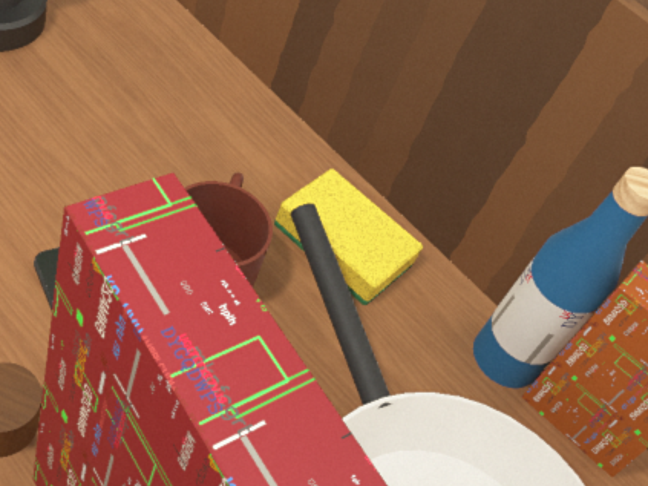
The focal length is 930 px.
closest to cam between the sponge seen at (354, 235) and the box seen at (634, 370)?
the box
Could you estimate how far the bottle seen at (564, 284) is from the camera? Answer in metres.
about 0.691 m
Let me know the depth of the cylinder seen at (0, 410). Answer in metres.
about 0.619 m
